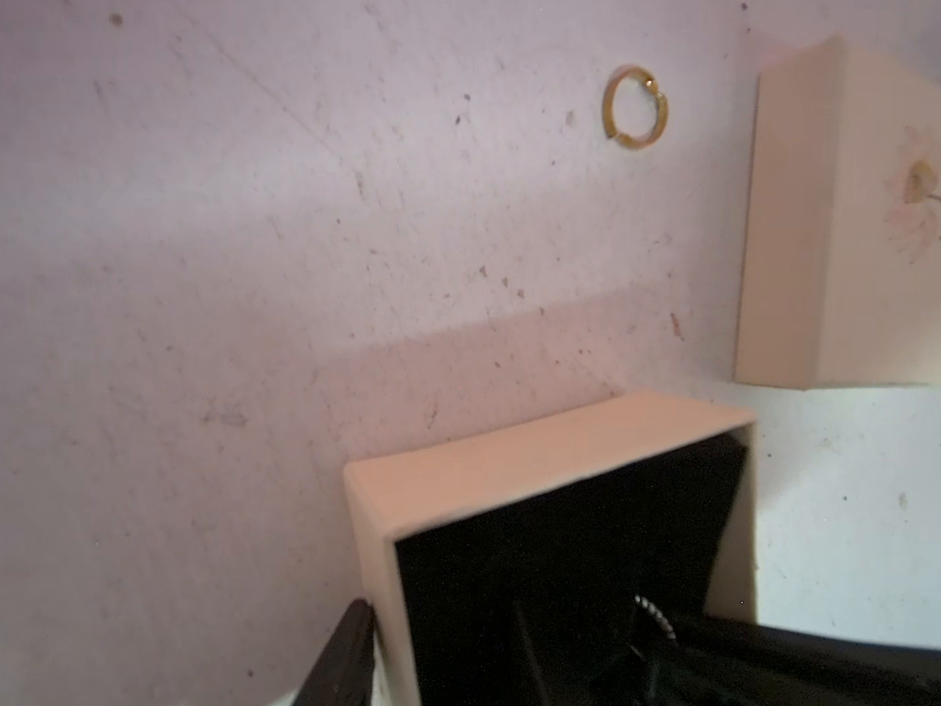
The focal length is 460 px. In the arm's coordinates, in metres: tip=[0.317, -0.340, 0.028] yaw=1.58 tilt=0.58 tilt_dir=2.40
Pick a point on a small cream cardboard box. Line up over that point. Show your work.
Small cream cardboard box: at (873, 149)
Going straight down, the gripper lands at: (441, 628)
Gap right in the picture ≈ 0.122 m
Gap up in the picture ≈ 0.105 m
Picture right, in the arm's axes = (cos(yaw), sin(yaw)) = (cos(1.58), sin(1.58)) = (-0.009, 1.000)
Picture up, in the arm's axes = (-sin(yaw), cos(yaw)) = (-1.000, -0.009)
Move = gap right · picture right + gap up · picture up = 0.122 · (-0.009, 1.000) + 0.105 · (-1.000, -0.009) = (-0.106, 0.121) m
Goal = tip + move = (0.317, -0.340) + (-0.106, 0.121) = (0.211, -0.219) m
Distance to move = √((-0.106)² + 0.121²) = 0.161 m
Lined up already (within 0.02 m)? 0.161 ≥ 0.02, so no
